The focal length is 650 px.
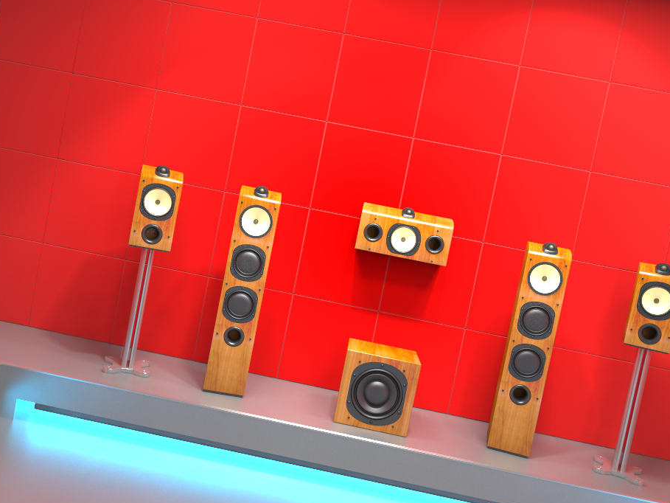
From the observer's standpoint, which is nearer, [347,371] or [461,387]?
[347,371]

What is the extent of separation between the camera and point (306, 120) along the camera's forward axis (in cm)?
372

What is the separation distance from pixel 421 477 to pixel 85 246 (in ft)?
7.53

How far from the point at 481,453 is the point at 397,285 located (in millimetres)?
1039

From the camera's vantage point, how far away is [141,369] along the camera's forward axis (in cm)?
332

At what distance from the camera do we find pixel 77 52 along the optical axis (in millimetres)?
3779

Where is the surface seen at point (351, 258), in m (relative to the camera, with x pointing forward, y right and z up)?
(3.73, 0.10, -0.04)

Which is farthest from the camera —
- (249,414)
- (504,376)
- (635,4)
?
(635,4)

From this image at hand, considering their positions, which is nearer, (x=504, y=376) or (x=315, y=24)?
(x=504, y=376)

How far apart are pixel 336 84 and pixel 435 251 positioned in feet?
3.64

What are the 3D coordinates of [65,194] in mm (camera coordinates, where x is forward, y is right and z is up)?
(3804, -1571, 333)

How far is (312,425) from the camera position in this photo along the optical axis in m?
3.02

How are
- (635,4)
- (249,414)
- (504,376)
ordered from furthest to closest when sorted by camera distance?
(635,4)
(504,376)
(249,414)

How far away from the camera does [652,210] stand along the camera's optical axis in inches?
143

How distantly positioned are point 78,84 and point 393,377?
2454 mm

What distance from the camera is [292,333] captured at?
3755 mm

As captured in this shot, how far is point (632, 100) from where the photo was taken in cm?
363

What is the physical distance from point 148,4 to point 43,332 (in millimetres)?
1980

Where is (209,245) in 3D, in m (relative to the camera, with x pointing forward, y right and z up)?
(3.77, -0.72, 0.04)

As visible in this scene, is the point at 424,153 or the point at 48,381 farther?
the point at 424,153

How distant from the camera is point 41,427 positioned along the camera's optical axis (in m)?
3.01

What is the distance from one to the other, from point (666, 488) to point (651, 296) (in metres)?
0.92

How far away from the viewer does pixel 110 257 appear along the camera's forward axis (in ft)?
12.5
